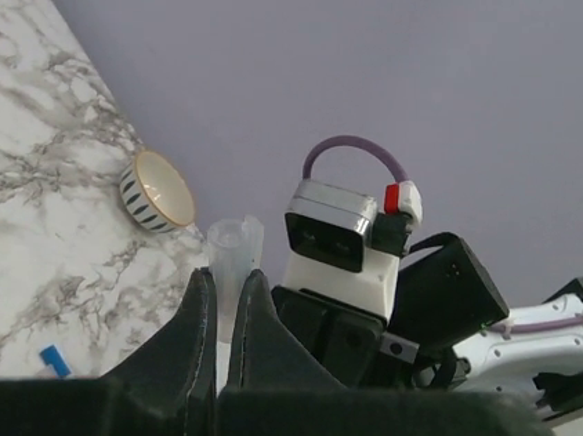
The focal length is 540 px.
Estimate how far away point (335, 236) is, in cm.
26.4
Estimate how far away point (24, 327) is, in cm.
46.2
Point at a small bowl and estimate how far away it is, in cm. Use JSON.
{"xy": [163, 189], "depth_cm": 73.8}
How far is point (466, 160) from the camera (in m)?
0.786
